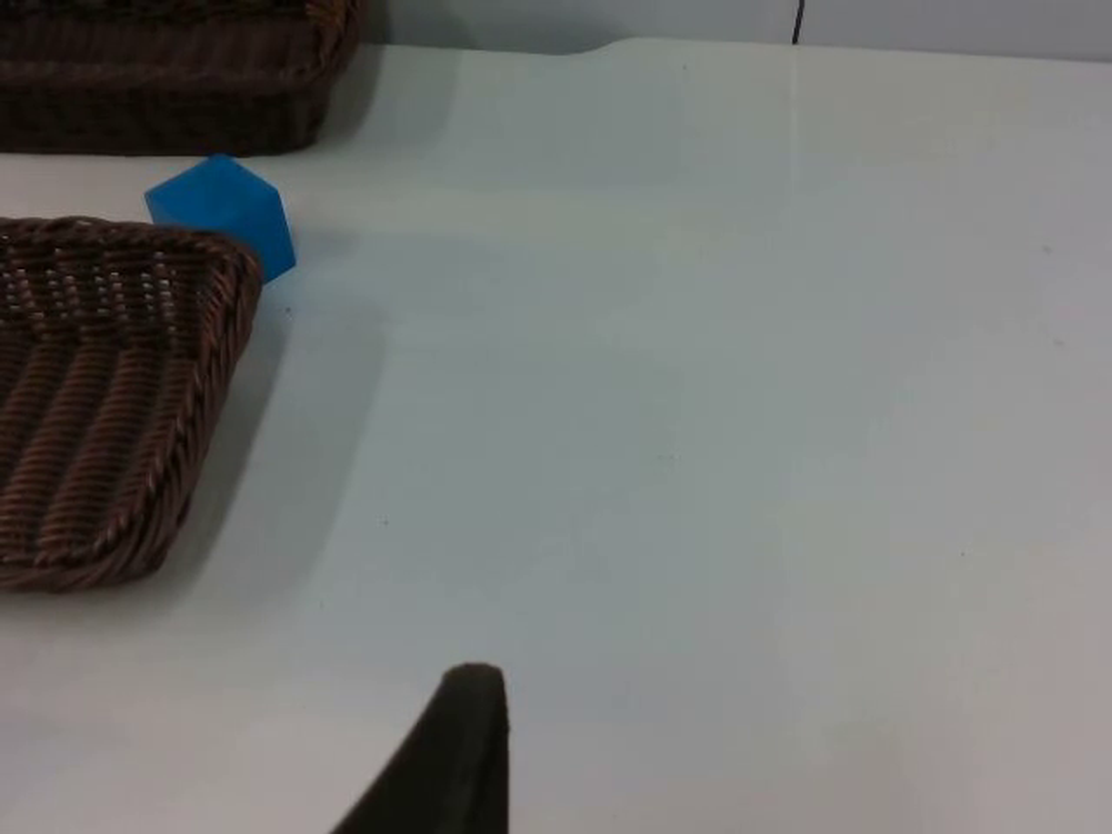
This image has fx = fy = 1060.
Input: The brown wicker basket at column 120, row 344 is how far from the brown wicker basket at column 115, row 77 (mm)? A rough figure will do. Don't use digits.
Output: One hundred sixty-four millimetres.
